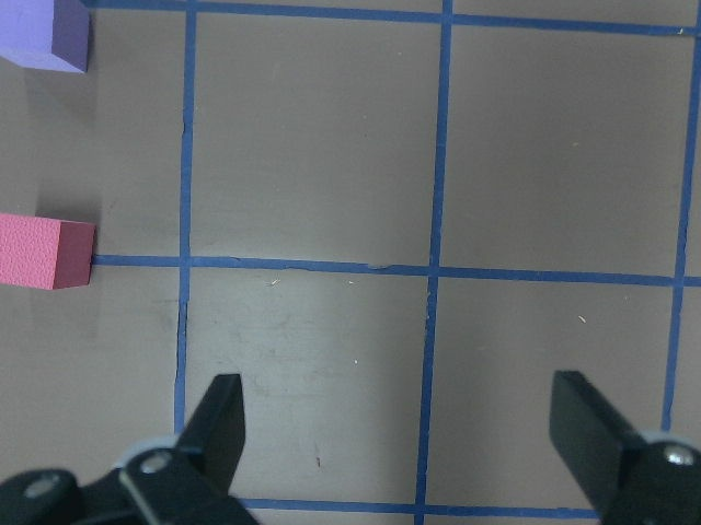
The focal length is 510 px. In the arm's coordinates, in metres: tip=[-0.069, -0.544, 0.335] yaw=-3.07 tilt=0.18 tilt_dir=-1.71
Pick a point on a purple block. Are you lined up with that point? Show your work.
Purple block: pixel (42, 32)
Going straight down, the gripper lands at: (367, 290)
Offset right in the picture ≈ -0.268 m
Offset up in the picture ≈ 0.225 m
Picture right, in the arm's axes = (cos(yaw), sin(yaw)) = (cos(-3.07), sin(-3.07)) = (-0.997, -0.072)
Picture up, in the arm's axes = (-sin(yaw), cos(yaw)) = (0.072, -0.997)
Move = offset right · picture right + offset up · picture up = -0.268 · (-0.997, -0.072) + 0.225 · (0.072, -0.997) = (0.283, -0.205) m
Goal = tip + move = (-0.069, -0.544) + (0.283, -0.205) = (0.214, -0.749) m
Distance to move = √(0.283² + (-0.205)²) = 0.349 m
Lined up (within 0.02 m)? 0.349 ≥ 0.02, so no
